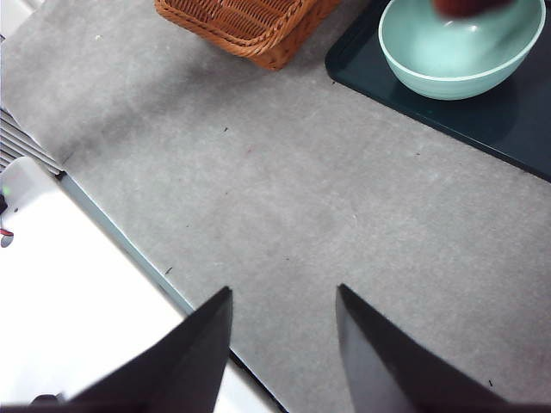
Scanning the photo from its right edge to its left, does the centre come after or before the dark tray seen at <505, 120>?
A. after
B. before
A. after
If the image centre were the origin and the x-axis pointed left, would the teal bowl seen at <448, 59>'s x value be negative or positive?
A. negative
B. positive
A. negative
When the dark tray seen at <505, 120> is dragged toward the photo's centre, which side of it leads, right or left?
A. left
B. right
A. left
